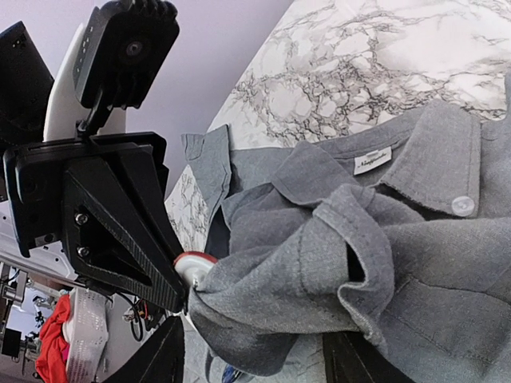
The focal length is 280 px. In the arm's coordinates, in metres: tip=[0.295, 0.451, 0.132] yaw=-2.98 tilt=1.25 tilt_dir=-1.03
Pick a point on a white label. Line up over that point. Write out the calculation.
White label: at (366, 163)
Spot straight below the gripper: (252, 328)
Gap right in the image ≈ 0.023 m
Gap up in the image ≈ 0.129 m
Image right, in the arm's axes = (cos(yaw), sin(yaw)) = (cos(-2.98), sin(-2.98)) = (-0.987, -0.161)
Image up, in the arm's axes = (-sin(yaw), cos(yaw)) = (0.161, -0.987)
Move = gap right × image right + gap up × image up = 0.023 × (-0.987, -0.161) + 0.129 × (0.161, -0.987) = (-0.002, -0.131) m
Goal = tip + move = (0.295, 0.451) + (-0.002, -0.131) = (0.293, 0.320) m
Length of the move = √((-0.002)² + (-0.131)²) = 0.131 m
Lined up to begin with (within 0.02 m)? 0.131 ≥ 0.02, so no
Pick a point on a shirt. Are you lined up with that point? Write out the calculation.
Shirt: at (400, 238)
Spot straight below the gripper: (252, 328)
Gap right in the image ≈ 0.046 m
Gap up in the image ≈ 0.034 m
Image right, in the arm's axes = (cos(yaw), sin(yaw)) = (cos(-2.98), sin(-2.98)) = (-0.987, -0.161)
Image up, in the arm's axes = (-sin(yaw), cos(yaw)) = (0.161, -0.987)
Move = gap right × image right + gap up × image up = 0.046 × (-0.987, -0.161) + 0.034 × (0.161, -0.987) = (-0.040, -0.041) m
Goal = tip + move = (0.295, 0.451) + (-0.040, -0.041) = (0.255, 0.410) m
Length of the move = √((-0.040)² + (-0.041)²) = 0.057 m
Lined up (within 0.02 m)? 0.057 ≥ 0.02, so no
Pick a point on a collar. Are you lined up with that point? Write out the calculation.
Collar: at (435, 169)
Spot straight below the gripper: (252, 328)
Gap right in the image ≈ 0.074 m
Gap up in the image ≈ 0.081 m
Image right, in the arm's axes = (cos(yaw), sin(yaw)) = (cos(-2.98), sin(-2.98)) = (-0.987, -0.161)
Image up, in the arm's axes = (-sin(yaw), cos(yaw)) = (0.161, -0.987)
Move = gap right × image right + gap up × image up = 0.074 × (-0.987, -0.161) + 0.081 × (0.161, -0.987) = (-0.060, -0.092) m
Goal = tip + move = (0.295, 0.451) + (-0.060, -0.092) = (0.235, 0.359) m
Length of the move = √((-0.060)² + (-0.092)²) = 0.110 m
Lined up (within 0.02 m)? 0.110 ≥ 0.02, so no
